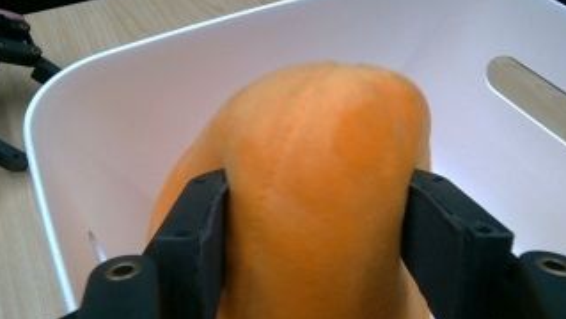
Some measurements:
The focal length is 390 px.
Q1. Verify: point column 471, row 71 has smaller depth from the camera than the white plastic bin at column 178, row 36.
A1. Nope

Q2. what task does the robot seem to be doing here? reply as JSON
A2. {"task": "pick or place", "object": "soft orange item", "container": "white bin"}

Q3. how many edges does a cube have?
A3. 12 edges

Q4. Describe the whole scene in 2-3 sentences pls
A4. A fuzzy orange object fills the middle of the view, held between two black gripper fingers. Behind it is a white bin with rounded corners and a slot-shaped handle hole, sitting on a light wood-look surface. Some black hardware pokes in at the left edge.

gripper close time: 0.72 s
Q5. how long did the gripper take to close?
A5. It took 0.72 s to close.

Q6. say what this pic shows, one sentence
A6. A black two-fingered gripper has hold of a soft-looking orange object over a white bin.

